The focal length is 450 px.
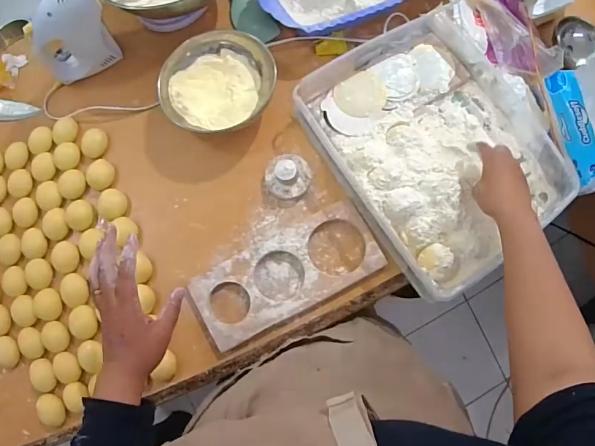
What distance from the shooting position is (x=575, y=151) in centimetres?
57.6

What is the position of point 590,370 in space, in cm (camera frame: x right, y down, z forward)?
(26.6, 13.8, 33.2)

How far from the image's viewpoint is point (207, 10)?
0.712m

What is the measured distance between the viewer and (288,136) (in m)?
0.661

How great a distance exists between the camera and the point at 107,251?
1.402ft

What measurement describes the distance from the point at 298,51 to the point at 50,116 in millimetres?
438

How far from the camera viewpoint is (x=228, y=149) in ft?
2.148

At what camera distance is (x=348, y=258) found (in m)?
0.617

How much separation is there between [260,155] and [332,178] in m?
0.110

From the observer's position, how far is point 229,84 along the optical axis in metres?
0.649

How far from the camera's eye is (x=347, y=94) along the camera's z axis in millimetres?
641

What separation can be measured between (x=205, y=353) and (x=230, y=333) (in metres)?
0.048

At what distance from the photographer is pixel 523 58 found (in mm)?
635

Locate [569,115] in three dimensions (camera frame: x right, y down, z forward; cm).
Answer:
(41.0, -16.2, 57.7)

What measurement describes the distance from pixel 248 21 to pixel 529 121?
19.10 inches

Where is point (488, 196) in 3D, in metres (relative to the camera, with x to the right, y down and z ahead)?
(0.227, -0.031, 0.500)

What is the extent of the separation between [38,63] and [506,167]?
80.3 centimetres
